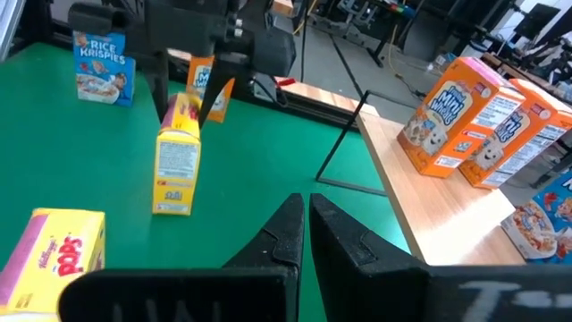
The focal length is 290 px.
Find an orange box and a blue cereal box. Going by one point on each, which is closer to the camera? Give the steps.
Orange box: pixel (474, 98), depth ≈ 29.8 cm
Blue cereal box: pixel (104, 67), depth ≈ 42.4 cm
Compare the depths: 29.8 < 42.4
Answer: orange box
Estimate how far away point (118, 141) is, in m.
0.412
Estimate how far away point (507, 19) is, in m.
3.793
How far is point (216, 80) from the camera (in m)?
0.276
